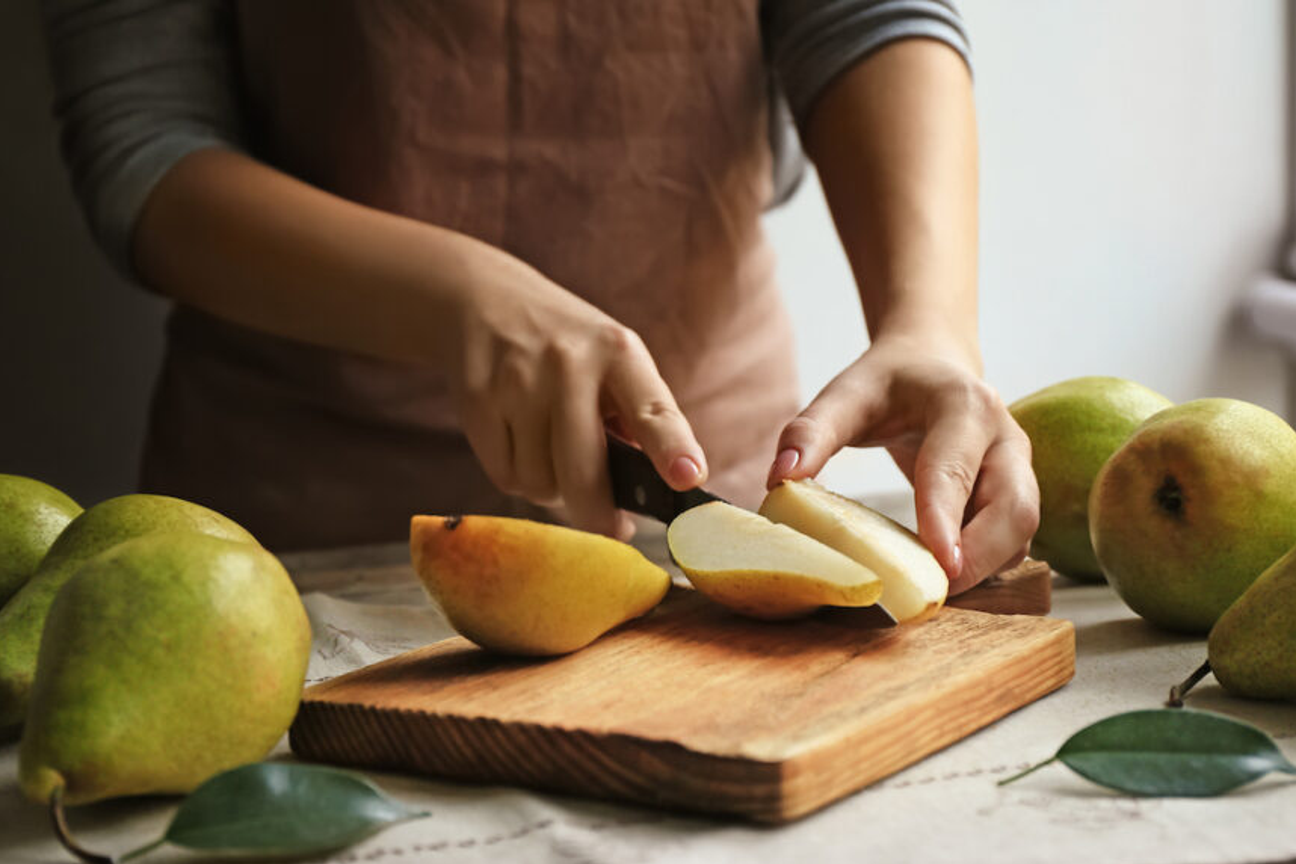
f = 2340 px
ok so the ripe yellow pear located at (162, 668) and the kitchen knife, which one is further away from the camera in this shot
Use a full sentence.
Comparing the kitchen knife and the ripe yellow pear located at (162, 668), the more distant object is the kitchen knife.
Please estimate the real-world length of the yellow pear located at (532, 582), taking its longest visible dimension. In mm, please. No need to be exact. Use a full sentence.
Physically, the yellow pear located at (532, 582) is about 82 mm in length.
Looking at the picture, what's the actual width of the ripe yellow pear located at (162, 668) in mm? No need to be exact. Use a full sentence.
The span of the ripe yellow pear located at (162, 668) from edge to edge is 74 mm.
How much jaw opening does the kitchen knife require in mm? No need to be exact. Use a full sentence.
The span of the kitchen knife from edge to edge is 20 mm.
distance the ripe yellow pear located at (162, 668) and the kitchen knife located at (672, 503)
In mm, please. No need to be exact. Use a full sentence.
Going straight from the ripe yellow pear located at (162, 668) to the kitchen knife located at (672, 503) covers 286 mm.
